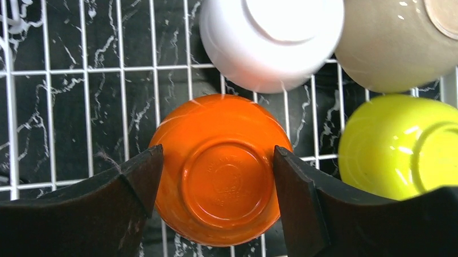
To the gripper's fingertips, which is closer: the dish rack near column 453, row 88 or the yellow-green bowl near column 404, row 149? the yellow-green bowl
Which side of the image would the dish rack near column 453, row 88 move toward on its way to the orange bowl near column 218, row 135, the left or the right? left
Which direction on screen, down or up, brings the dish rack near column 453, row 88 to the orange bowl near column 218, row 135? down
The orange bowl near column 218, row 135 stays put while the dish rack near column 453, row 88 is moved to it. Is that move closer to the camera or farther from the camera? closer
